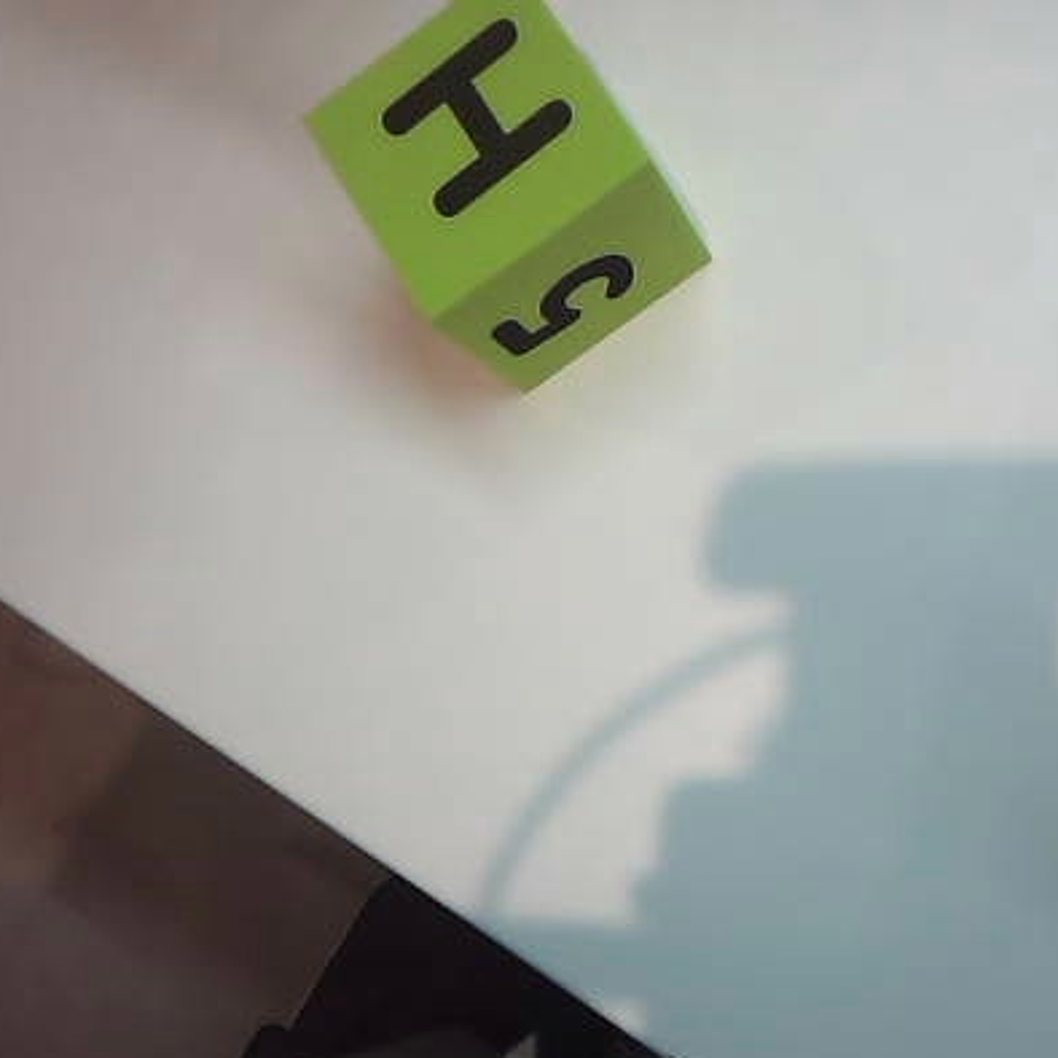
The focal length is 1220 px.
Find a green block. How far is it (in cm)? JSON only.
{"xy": [519, 208], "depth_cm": 22.4}
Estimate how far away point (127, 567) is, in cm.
29.3
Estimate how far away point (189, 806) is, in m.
1.137
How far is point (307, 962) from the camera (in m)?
1.100
